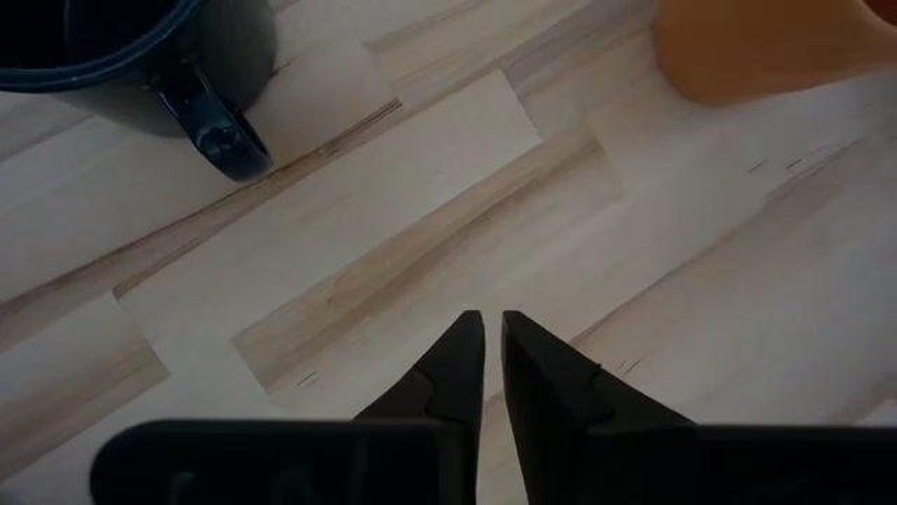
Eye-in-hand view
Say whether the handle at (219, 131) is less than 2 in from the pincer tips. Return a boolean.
false
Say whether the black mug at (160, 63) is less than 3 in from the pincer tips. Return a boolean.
false
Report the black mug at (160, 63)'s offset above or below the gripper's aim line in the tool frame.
up 2.5 in
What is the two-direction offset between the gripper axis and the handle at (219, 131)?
left 3.4 in, up 1.7 in
